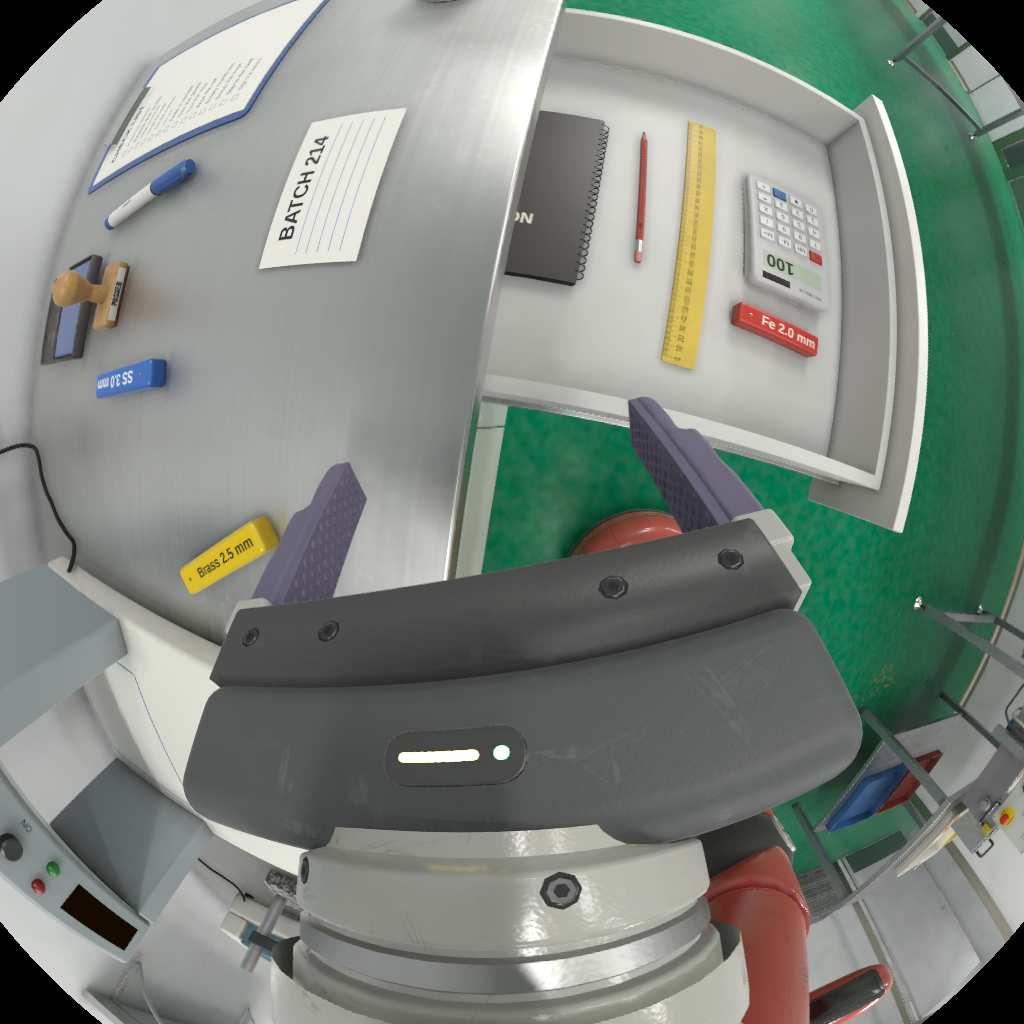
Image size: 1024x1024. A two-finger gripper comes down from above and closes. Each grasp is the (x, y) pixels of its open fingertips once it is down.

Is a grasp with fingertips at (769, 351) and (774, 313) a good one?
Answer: Yes

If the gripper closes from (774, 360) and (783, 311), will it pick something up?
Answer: Yes

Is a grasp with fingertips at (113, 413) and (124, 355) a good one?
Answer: Yes

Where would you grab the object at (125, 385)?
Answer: [[133, 407], [135, 354]]

